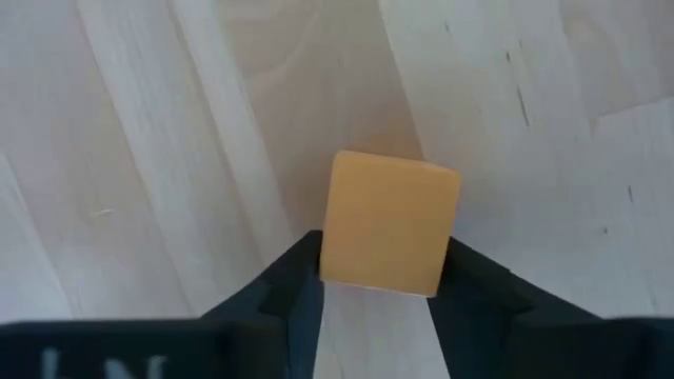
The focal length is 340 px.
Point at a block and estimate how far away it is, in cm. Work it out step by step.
Location: (394, 194)
Edges: (379, 287), (399, 158)
Size in pixels = sqrt((399 - 379)^2 + (287 - 158)^2) = 131 px
Actual size: about 3.1 cm
Distance = focal length * actual size / size in pixels = 340 * 3.1 / 131 = 8.0 cm
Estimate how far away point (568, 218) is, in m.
0.084
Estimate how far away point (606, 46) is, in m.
0.074
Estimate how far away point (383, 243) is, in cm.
7.9
